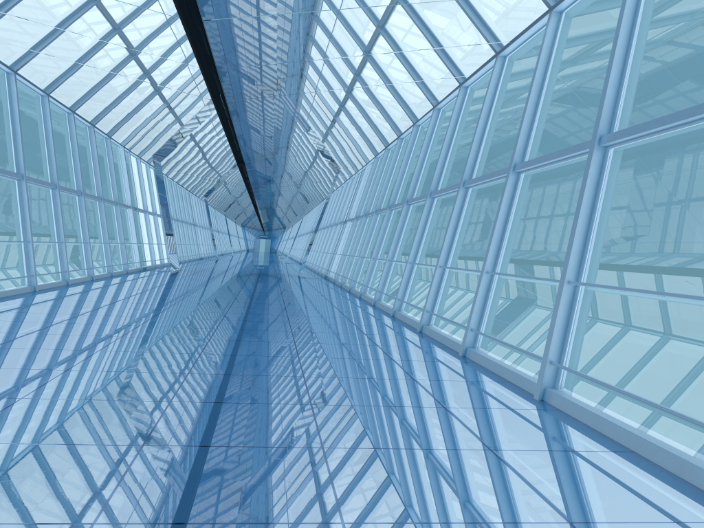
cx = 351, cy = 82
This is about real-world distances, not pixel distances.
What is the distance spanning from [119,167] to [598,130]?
116ft

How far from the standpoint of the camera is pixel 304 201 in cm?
4050

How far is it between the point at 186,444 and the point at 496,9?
20.0 feet

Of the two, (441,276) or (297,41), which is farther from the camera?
(441,276)

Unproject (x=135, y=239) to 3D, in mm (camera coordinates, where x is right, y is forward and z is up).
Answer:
(-7960, 21428, -5779)

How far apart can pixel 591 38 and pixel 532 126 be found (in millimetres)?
37463

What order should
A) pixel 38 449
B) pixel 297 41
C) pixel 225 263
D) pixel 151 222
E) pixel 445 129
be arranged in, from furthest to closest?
pixel 225 263 > pixel 445 129 > pixel 151 222 > pixel 297 41 > pixel 38 449

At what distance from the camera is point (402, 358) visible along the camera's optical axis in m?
6.36

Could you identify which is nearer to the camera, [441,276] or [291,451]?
[291,451]

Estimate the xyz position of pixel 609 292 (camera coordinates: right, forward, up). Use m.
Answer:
(14.97, 33.85, -12.21)

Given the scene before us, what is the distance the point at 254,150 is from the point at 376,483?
1353 centimetres

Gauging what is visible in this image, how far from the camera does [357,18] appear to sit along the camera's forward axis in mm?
7362

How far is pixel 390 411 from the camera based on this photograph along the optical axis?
4.22 m

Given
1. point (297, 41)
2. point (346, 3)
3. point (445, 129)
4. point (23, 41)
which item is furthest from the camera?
point (445, 129)

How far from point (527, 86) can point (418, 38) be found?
29543 millimetres

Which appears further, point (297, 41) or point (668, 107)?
point (668, 107)

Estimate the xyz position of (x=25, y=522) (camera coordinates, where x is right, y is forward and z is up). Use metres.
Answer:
(-1.30, 2.31, -1.75)

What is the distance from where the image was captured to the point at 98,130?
19.0 metres

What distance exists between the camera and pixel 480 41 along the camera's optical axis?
9.13 meters

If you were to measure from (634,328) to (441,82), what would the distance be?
3124 centimetres

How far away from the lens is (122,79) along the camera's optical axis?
10.7m

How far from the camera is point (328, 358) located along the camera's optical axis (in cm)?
613

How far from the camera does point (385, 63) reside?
9.56 m
